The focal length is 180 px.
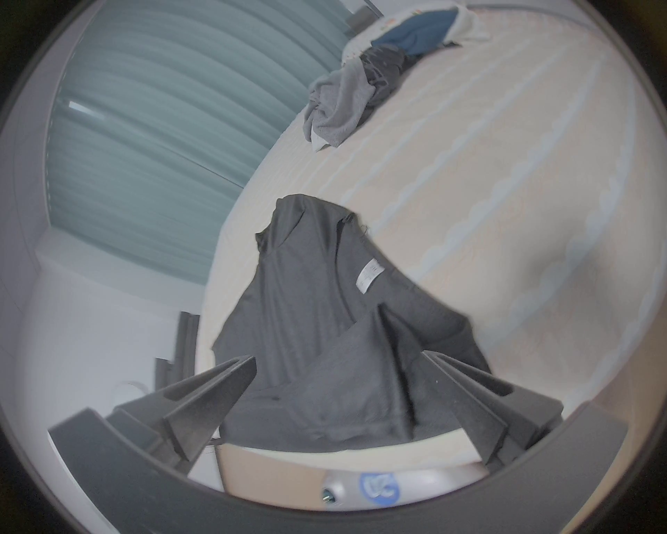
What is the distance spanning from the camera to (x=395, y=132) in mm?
223

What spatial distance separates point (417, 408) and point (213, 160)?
180.7 cm

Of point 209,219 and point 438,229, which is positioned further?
point 209,219

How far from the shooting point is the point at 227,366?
70 millimetres

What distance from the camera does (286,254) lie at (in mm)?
318

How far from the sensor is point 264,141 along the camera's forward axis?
1.205 meters

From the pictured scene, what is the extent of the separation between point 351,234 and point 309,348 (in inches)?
5.79

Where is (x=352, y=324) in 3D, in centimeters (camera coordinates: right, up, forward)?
(1.9, -5.6, 17.3)

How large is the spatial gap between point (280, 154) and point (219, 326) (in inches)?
29.77

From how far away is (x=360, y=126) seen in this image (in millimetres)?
297

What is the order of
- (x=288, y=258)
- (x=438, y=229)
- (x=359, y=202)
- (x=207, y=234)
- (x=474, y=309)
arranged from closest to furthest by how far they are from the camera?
(x=474, y=309) → (x=438, y=229) → (x=359, y=202) → (x=288, y=258) → (x=207, y=234)

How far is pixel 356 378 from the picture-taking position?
0.467ft

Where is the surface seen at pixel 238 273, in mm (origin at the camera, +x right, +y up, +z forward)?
(-304, -19, 535)

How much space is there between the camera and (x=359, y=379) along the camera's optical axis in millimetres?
140

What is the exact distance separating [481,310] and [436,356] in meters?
0.060

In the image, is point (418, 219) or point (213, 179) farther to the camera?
point (213, 179)

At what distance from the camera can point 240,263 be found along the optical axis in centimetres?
55.4

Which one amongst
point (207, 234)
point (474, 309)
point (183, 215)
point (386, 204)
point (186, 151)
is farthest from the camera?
point (207, 234)

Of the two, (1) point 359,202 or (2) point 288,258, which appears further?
(2) point 288,258

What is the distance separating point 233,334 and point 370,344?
0.393 meters

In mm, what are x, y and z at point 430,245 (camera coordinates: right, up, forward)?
(86, 19, 147)

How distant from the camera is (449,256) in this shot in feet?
0.434

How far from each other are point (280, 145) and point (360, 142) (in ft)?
2.562
